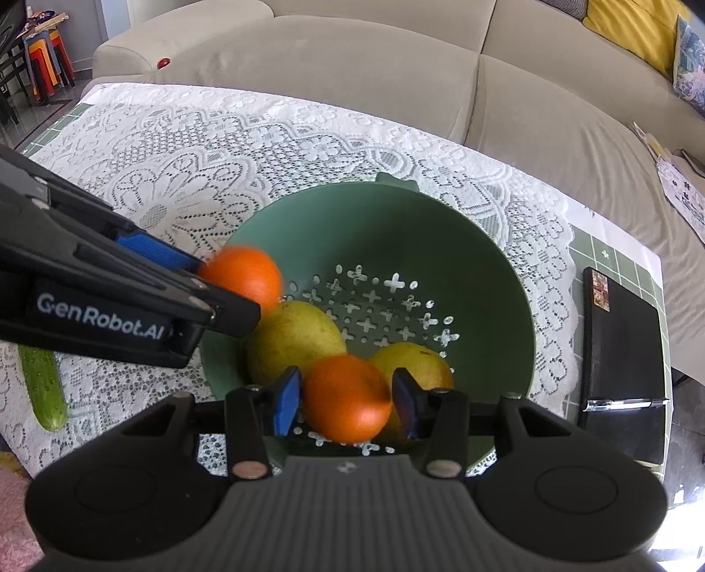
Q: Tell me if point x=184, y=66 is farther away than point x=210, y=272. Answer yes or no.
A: Yes
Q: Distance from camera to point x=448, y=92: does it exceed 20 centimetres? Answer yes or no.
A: Yes
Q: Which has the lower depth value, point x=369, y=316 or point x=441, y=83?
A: point x=369, y=316
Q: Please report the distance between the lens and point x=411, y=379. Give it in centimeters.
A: 12.1
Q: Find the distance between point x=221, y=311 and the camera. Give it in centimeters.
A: 12.3
